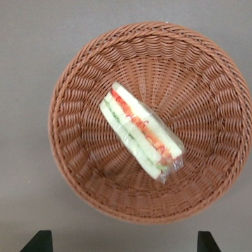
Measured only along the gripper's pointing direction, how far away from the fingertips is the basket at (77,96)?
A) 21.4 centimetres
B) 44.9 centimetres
A)

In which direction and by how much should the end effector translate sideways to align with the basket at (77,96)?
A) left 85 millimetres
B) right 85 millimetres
A)

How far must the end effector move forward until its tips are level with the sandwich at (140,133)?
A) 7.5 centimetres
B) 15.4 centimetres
B)

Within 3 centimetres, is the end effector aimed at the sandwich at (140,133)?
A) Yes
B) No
B)

